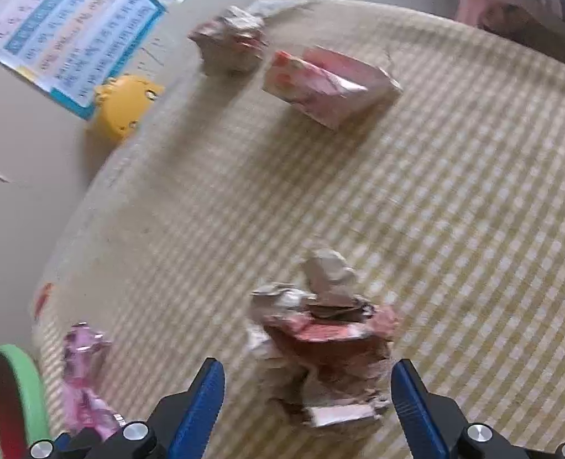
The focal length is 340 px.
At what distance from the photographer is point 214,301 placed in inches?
8.68

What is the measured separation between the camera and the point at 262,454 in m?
0.164

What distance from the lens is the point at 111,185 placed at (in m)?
0.350

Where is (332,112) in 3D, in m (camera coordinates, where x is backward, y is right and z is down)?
(-0.212, 0.031, -0.077)

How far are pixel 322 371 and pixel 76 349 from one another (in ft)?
0.712

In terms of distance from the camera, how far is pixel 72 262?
339mm

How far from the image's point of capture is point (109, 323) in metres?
0.266

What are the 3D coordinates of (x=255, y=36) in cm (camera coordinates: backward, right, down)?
(-28.2, -2.8, -18.2)

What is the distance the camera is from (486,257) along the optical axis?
0.153 m

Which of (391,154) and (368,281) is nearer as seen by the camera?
(368,281)

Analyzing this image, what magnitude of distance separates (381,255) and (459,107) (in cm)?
11.7

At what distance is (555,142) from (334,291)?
0.169m

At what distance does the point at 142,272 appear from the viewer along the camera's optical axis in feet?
0.874

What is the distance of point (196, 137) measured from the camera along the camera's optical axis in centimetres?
30.2

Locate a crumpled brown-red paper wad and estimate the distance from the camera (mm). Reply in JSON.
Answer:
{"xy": [325, 345], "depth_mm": 125}

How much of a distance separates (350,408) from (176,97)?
358 millimetres

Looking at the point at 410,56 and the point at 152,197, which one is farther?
the point at 152,197

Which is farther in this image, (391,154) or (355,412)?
(391,154)
